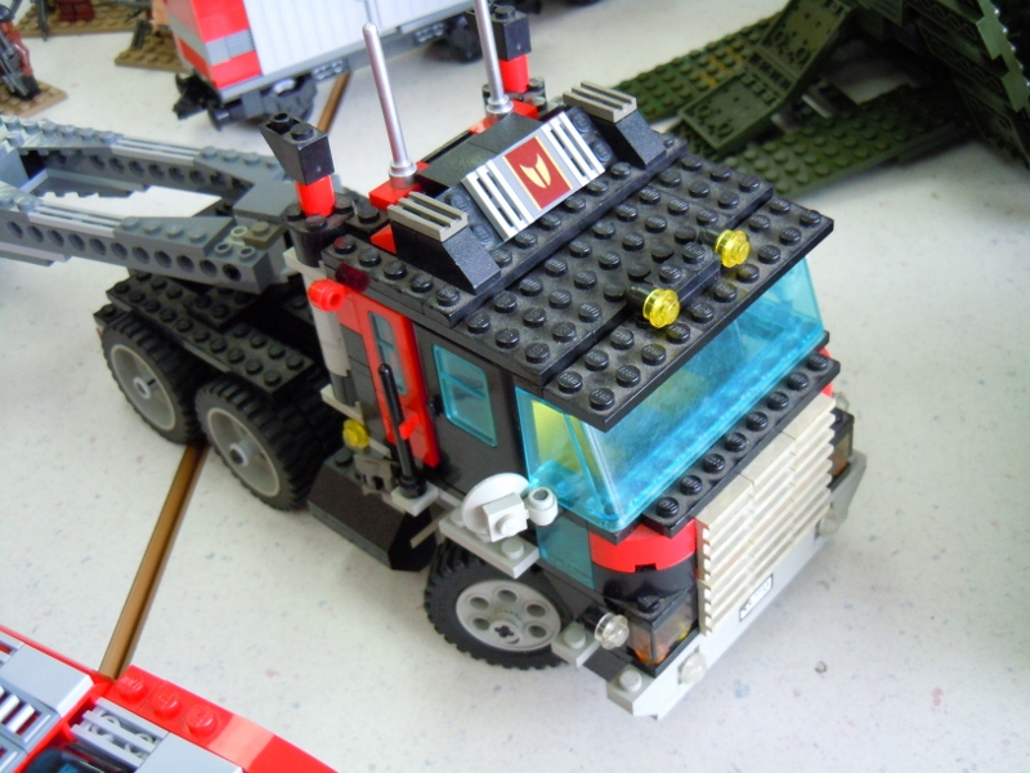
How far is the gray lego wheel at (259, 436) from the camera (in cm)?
37.8
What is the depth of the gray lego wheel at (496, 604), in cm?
32.5
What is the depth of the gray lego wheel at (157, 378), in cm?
40.5
